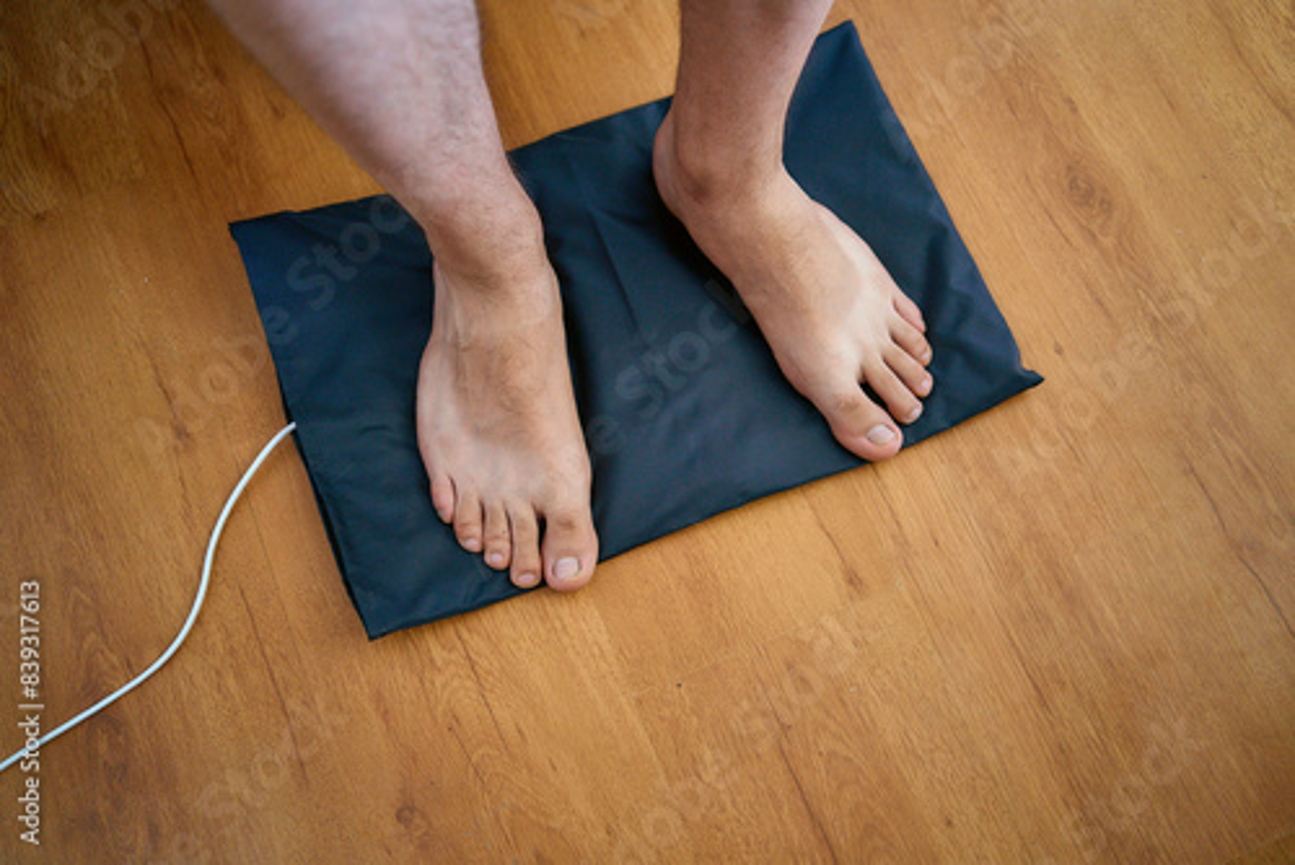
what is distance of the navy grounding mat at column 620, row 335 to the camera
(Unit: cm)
That's 88.8 cm.
